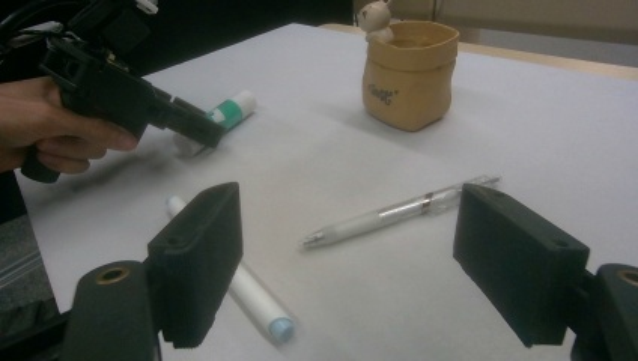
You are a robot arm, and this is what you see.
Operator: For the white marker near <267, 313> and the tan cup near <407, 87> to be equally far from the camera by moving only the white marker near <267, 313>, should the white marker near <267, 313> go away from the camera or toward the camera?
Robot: Away from the camera.
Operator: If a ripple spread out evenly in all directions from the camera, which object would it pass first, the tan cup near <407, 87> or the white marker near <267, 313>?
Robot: The white marker.
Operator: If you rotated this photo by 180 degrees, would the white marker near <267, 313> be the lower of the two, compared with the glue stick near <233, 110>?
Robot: No.
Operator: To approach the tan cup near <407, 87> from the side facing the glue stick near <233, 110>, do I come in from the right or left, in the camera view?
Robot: Left.
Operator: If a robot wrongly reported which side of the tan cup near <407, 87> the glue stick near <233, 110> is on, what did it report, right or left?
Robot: Right.
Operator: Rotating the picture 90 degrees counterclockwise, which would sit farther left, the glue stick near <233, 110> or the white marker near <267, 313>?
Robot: The glue stick.
